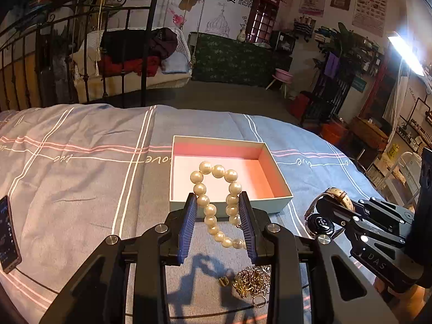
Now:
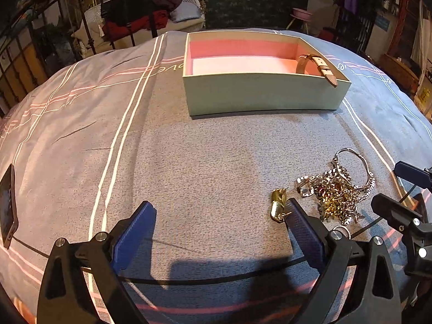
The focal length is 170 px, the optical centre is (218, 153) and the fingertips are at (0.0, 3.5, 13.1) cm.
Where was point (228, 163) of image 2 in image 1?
[194, 256]
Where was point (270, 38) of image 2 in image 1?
[240, 144]
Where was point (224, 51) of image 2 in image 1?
[200, 152]
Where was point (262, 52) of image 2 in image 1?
[232, 154]
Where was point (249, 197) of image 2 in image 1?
[205, 277]
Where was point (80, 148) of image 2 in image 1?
[85, 219]
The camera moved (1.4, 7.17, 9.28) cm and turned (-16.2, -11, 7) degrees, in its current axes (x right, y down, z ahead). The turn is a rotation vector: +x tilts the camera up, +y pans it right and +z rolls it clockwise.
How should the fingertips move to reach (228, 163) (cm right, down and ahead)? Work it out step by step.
In image 1: (194, 256)
Lens distortion: too large to triangulate
Estimated depth ≈ 13.9 cm
Right of the camera = (x − centre x) × depth / focal length = (228 − 218) × 13.9 / 170 = 0.8 cm
Down from the camera = (y − centre y) × depth / focal length = (163 − 153) × 13.9 / 170 = 0.8 cm
From the fingertips = (right, down, depth) − fingertips = (0.8, 0.8, 13.9) − (0.0, 3.5, 13.1) = (0.8, -2.7, 0.8) cm
Would the fingertips close on that exact spot? no
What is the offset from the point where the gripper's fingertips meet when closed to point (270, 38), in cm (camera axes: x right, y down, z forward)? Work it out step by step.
In image 1: (240, 144)
Lens distortion: too large to triangulate
Estimated depth ≈ 23.3 cm
Right of the camera ≈ 8.8 cm
Down from the camera ≈ -19.7 cm
From the fingertips = (right, down, depth) − fingertips = (8.8, -19.7, 23.3) − (0.0, 3.5, 13.1) = (8.8, -23.2, 10.2) cm
Would the fingertips close on that exact spot? no
